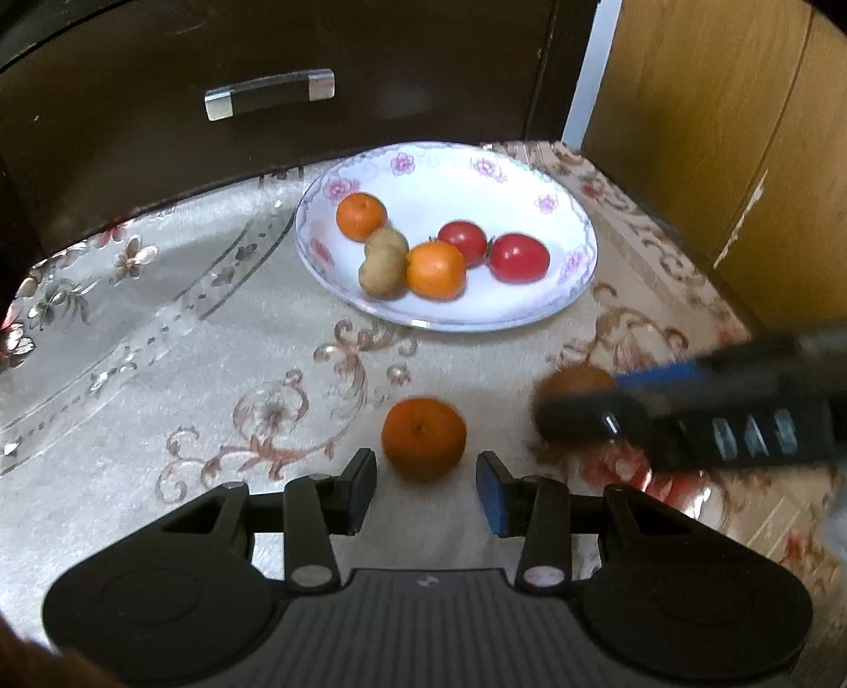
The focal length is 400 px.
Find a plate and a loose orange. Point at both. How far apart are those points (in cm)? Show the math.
Plate: pixel (530, 186), depth: about 26.1 cm
Loose orange: pixel (424, 438), depth: about 15.3 cm
Difference in the image plane: about 17.8 cm
Depth difference = 26.1 - 15.3 = 10.8 cm
Distance = sqrt(difference in the image plane^2 + depth difference^2) = sqrt(17.8^2 + 10.8^2) = 20.8 cm
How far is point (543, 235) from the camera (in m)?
0.25
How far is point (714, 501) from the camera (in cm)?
16.5
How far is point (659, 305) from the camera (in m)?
0.24
